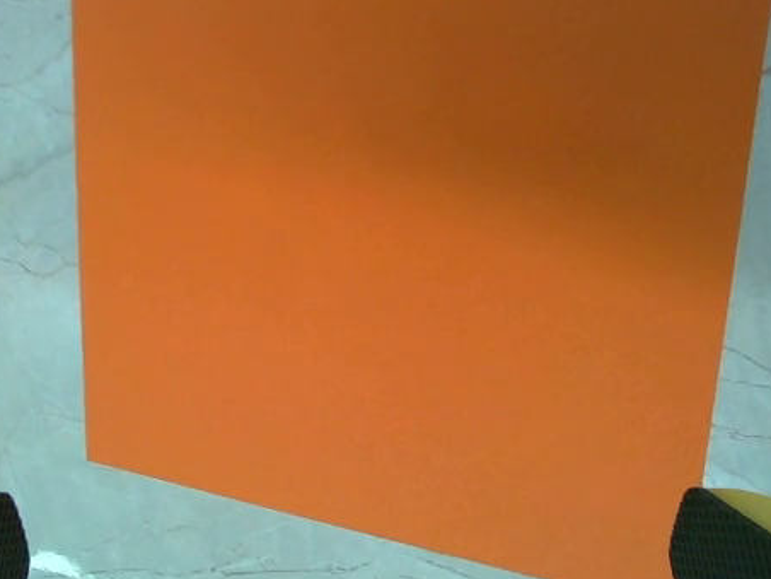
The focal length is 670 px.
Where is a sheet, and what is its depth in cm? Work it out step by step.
Location: (415, 202)
Edge pixels: (81, 236), (737, 236)
Size in pixels = 737 - 81 = 656 px
Real size: about 18.9 cm
Distance from the camera = focal length * real size / size in pixels = 670 * 18.9 / 656 = 19.3 cm
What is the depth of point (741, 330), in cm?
15.2
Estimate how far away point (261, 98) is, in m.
0.189
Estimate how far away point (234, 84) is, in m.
0.192
